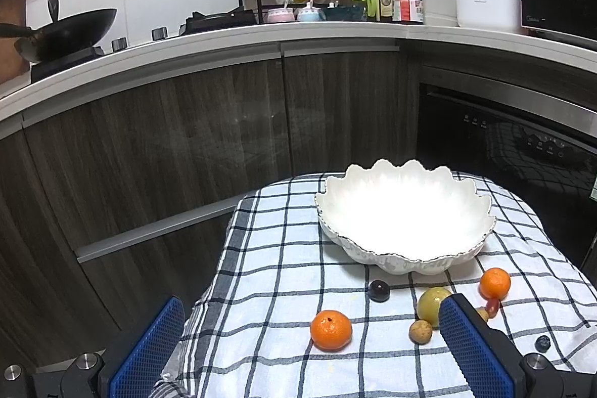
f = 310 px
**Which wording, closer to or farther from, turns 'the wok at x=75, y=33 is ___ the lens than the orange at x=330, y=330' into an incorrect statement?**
Closer to.

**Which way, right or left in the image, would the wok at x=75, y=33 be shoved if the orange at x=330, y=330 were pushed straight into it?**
Left.

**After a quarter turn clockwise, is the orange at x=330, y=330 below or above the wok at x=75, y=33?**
Below.

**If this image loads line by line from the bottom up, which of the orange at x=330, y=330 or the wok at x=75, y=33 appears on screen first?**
The orange.

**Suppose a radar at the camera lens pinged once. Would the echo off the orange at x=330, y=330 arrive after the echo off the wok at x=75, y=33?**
No.

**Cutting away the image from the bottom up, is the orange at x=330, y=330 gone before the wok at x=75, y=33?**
Yes.

